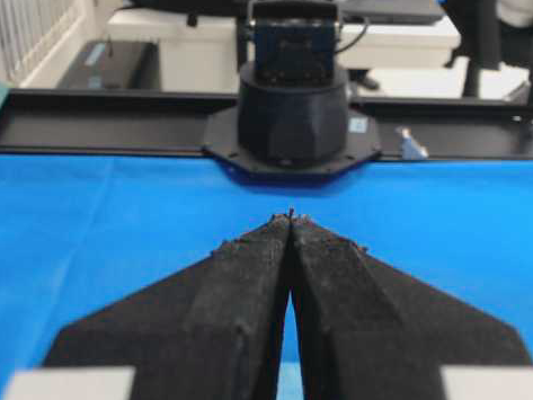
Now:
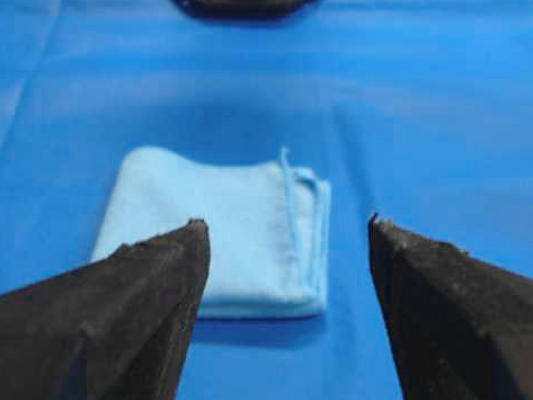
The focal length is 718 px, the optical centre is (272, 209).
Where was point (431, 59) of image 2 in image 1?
[476, 233]
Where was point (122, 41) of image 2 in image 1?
[169, 209]
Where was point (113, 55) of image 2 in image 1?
[160, 225]
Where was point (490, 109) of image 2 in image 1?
out of view
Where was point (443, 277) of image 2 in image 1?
on the gripper
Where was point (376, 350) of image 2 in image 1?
out of view
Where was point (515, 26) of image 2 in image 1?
out of view
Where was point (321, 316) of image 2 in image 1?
out of view
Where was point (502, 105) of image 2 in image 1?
out of view
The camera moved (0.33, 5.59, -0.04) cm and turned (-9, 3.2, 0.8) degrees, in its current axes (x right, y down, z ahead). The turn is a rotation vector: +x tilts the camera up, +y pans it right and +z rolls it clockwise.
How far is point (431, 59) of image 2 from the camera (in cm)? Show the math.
Same point in image 1: (476, 233)
Lens distortion: small
Without the rotation = (476, 233) rotated by (9, -3.2, -0.8) degrees = (434, 118)
Disparity in y = 118 - 59 = 59 px
Pixels from centre = 118 - 209 = -91 px
Depth = (focal length * move down - pixels from centre * move ahead) / disparity = (718 * 5.59 - (-91) * (-0.04)) / 59 = (4013.62 - 3.64) / 59 = 4009.98 / 59 = 68.0 cm
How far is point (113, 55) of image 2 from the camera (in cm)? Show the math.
Same point in image 1: (160, 225)
Lens distortion: small
Without the rotation = (160, 225) rotated by (9, -3.2, -0.8) degrees = (117, 113)
Disparity in y = 113 - 55 = 58 px
Pixels from centre = 113 - 209 = -96 px
Depth = (focal length * move down - pixels from centre * move ahead) / disparity = (718 * 5.59 - (-96) * (-0.04)) / 58 = (4013.62 - 3.84) / 58 = 4009.78 / 58 = 69.1 cm
